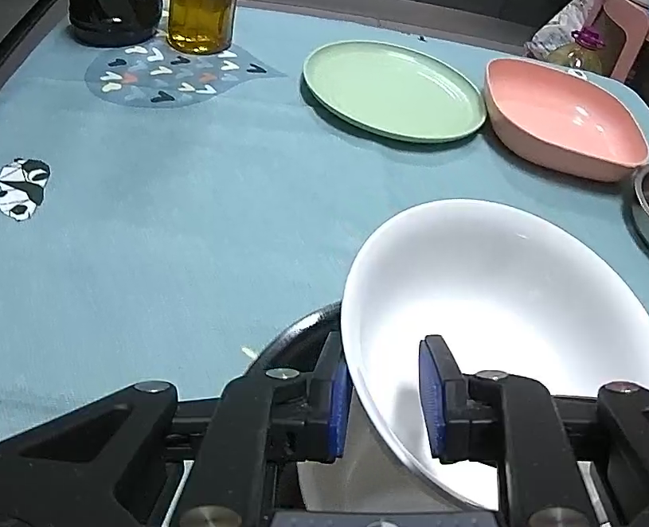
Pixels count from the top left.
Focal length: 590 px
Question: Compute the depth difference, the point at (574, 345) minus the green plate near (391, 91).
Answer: -267 mm

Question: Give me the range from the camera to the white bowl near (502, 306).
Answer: 187 mm

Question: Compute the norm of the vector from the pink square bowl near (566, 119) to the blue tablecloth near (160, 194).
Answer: 347 mm

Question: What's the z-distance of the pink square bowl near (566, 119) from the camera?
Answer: 476 mm

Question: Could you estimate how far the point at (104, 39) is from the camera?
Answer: 424 mm

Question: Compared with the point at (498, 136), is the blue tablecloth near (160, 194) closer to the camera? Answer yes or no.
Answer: yes

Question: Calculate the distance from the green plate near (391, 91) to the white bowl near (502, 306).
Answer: 300 mm

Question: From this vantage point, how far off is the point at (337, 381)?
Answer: 117 mm

